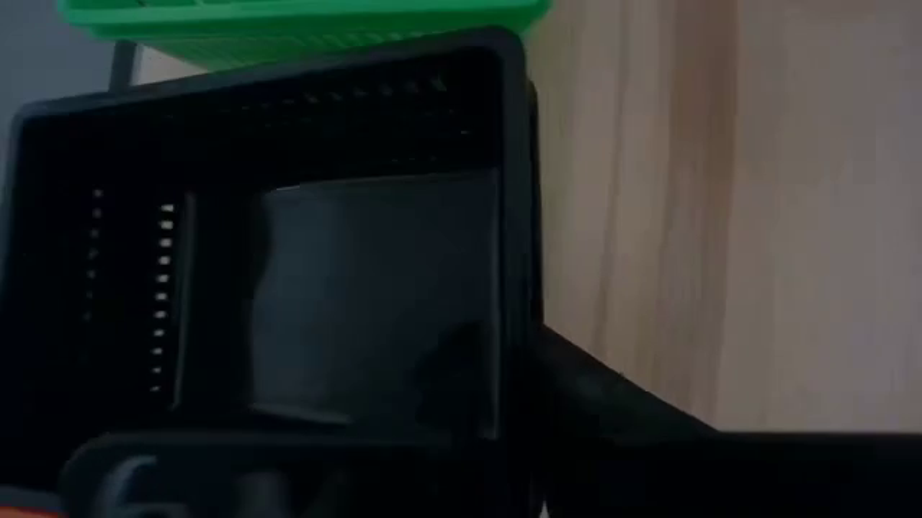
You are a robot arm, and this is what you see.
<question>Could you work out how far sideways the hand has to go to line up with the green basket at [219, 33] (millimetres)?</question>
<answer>left: 103 millimetres</answer>
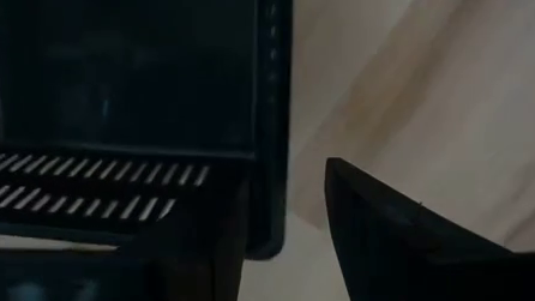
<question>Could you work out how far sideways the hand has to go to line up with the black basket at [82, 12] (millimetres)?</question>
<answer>left: 88 millimetres</answer>
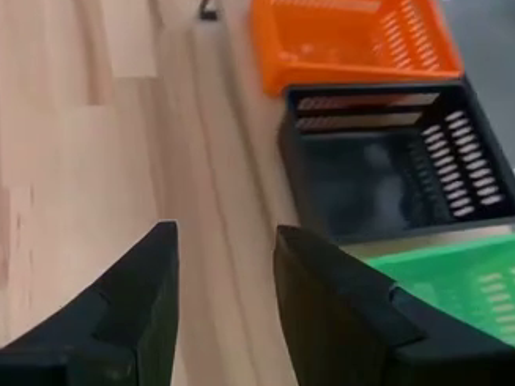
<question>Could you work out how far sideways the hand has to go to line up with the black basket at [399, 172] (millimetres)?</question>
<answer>right: 160 millimetres</answer>
